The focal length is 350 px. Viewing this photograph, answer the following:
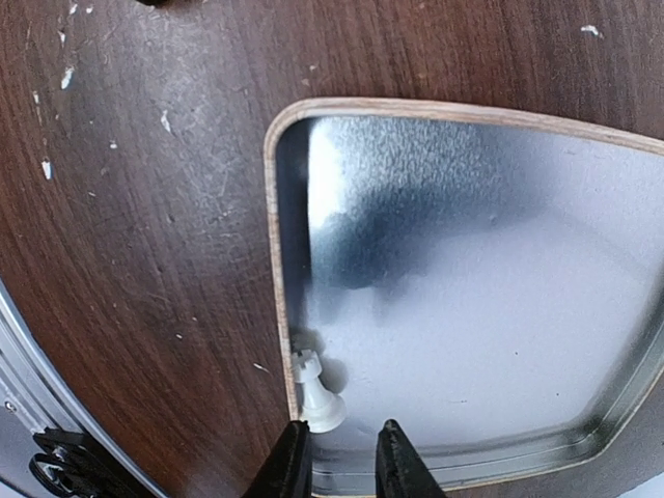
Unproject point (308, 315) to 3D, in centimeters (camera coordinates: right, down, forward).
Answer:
(-0.9, 2.2, 11.1)

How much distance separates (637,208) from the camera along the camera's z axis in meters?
0.091

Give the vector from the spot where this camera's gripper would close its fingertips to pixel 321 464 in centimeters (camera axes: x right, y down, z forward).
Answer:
(-0.9, 5.2, 5.7)

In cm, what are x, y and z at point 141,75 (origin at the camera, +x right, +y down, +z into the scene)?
(-5.5, -4.8, 8.0)

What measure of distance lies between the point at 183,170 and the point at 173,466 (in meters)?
0.174

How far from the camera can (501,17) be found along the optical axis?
7.2 cm

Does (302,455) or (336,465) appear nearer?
(302,455)

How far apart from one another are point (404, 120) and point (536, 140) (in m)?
0.039

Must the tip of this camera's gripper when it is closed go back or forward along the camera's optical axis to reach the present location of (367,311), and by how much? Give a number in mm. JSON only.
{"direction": "forward", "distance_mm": 18}

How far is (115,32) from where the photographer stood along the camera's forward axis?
7.4 centimetres

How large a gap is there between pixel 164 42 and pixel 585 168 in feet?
0.417

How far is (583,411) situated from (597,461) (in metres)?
0.090

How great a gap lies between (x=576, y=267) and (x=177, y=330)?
14.3 cm

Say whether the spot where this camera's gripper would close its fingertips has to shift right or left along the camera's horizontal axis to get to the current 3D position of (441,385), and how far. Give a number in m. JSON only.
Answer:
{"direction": "right", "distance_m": 0.039}

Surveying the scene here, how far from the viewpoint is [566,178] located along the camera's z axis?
3.51 inches

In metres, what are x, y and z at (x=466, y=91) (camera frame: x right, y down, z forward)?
(0.034, -0.040, 0.082)

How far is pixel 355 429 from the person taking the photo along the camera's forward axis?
13.7 cm

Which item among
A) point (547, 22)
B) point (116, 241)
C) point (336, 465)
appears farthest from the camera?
point (336, 465)

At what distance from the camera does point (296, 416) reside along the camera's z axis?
11.6 cm

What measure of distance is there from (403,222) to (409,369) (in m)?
0.057

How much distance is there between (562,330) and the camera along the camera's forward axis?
11.4 centimetres

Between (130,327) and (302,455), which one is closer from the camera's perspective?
(302,455)

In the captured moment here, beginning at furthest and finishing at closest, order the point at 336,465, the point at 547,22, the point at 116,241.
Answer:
the point at 336,465 > the point at 116,241 > the point at 547,22

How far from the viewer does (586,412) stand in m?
0.139

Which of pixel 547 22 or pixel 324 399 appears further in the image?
pixel 324 399

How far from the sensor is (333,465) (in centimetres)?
15.0

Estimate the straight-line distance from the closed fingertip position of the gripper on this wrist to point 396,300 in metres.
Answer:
0.044
